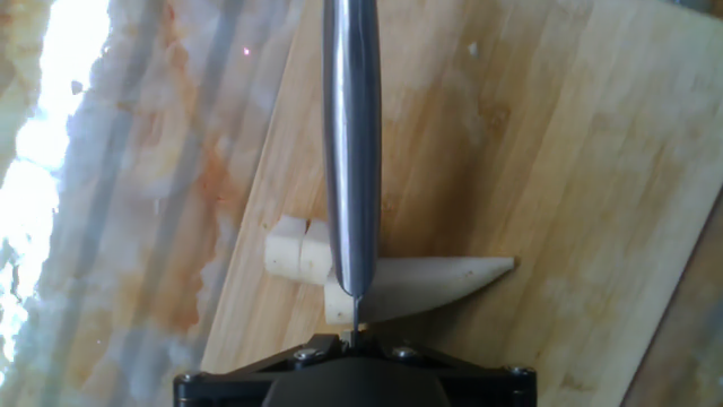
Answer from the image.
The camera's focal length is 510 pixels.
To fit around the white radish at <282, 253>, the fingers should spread 18 mm.
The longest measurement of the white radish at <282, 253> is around 32 mm.
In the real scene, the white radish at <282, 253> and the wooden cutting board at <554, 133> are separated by 154 mm, point to point.
